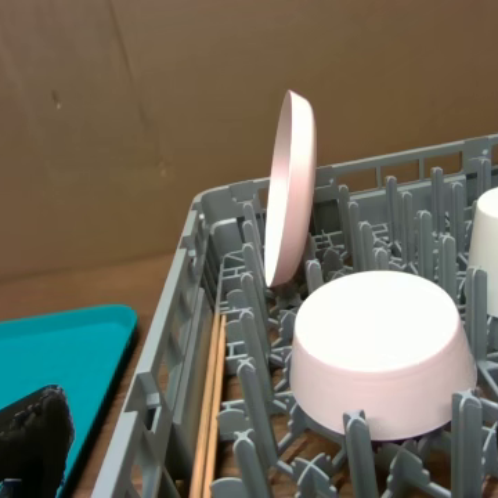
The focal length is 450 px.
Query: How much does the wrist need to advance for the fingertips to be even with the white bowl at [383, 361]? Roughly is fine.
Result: Estimated 12 cm.
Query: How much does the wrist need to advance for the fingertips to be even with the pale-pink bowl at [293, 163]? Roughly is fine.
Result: Estimated 27 cm.
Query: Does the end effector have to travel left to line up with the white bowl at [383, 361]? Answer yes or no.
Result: No
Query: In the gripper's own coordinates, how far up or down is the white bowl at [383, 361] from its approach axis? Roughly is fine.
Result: Go 8 cm down.
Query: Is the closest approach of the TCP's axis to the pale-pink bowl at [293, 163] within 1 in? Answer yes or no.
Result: Yes
